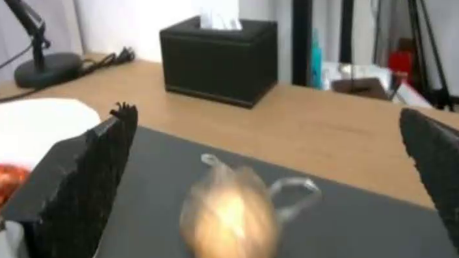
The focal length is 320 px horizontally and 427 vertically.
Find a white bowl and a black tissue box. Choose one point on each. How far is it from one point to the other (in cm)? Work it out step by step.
White bowl: pixel (16, 131), depth ≈ 36.7 cm
Black tissue box: pixel (229, 66), depth ≈ 56.4 cm
Difference across the image ≈ 25.0 cm
Depth difference = 56.4 - 36.7 = 19.7 cm
Distance = sqrt(difference across the image^2 + depth difference^2) = sqrt(25.0^2 + 19.7^2) = 31.8 cm
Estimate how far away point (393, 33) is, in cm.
247.4
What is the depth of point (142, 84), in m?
0.69
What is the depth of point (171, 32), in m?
0.60
